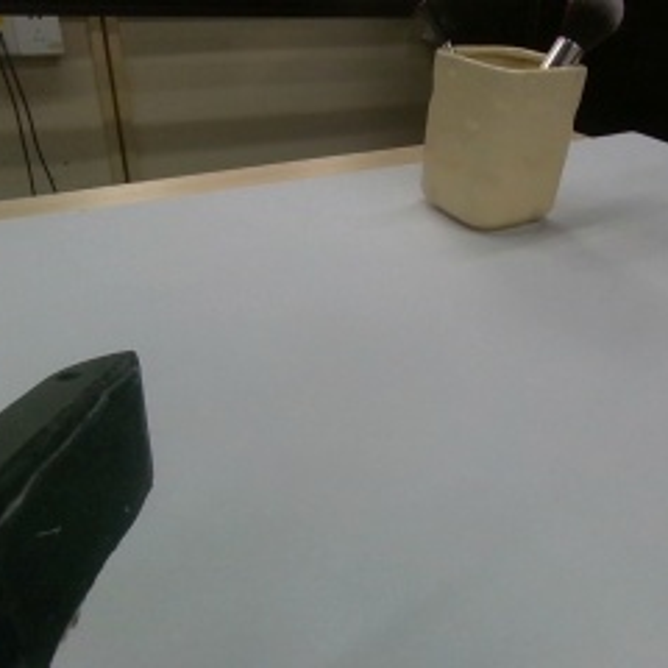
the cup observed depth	374 mm
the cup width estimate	98 mm
